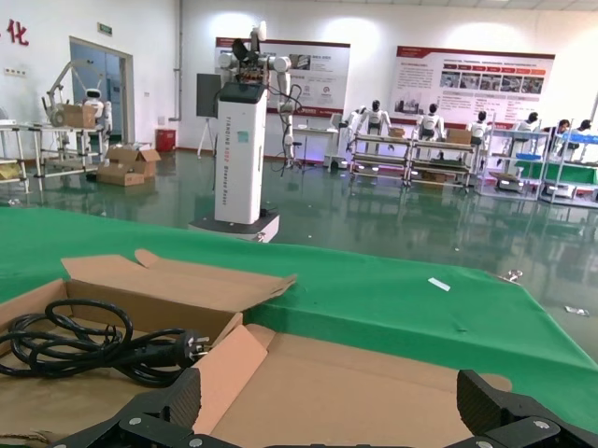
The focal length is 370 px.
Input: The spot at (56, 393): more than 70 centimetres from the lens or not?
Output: no
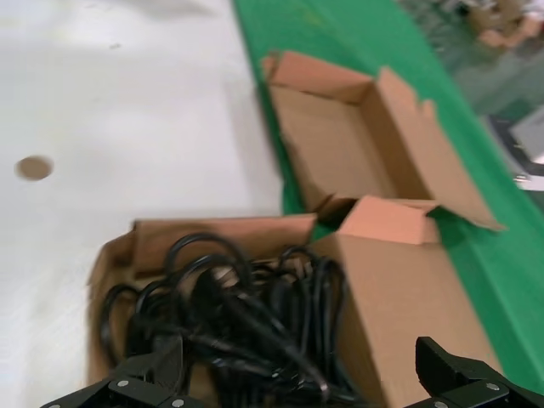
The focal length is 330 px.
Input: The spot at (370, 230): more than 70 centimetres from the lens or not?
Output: no
